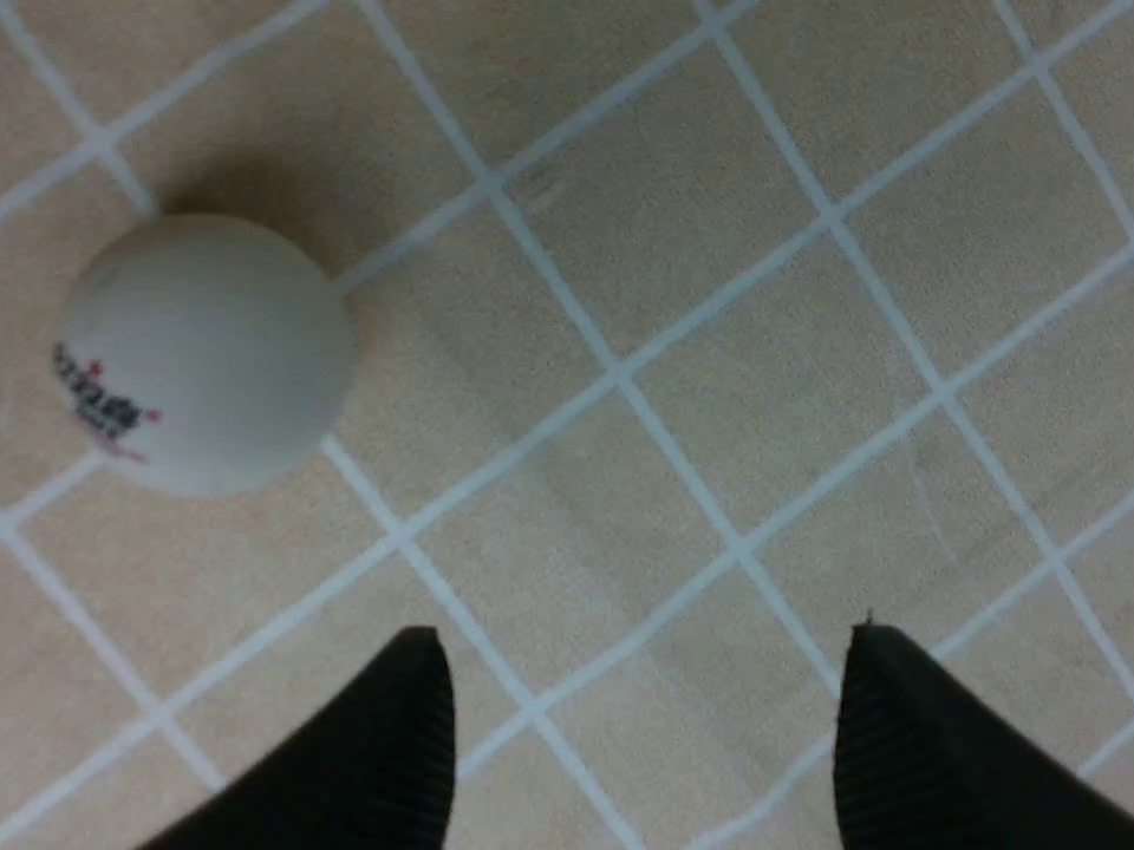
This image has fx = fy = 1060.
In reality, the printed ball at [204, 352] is 1.4 in wide.
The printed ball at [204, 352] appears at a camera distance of 5.3 in.
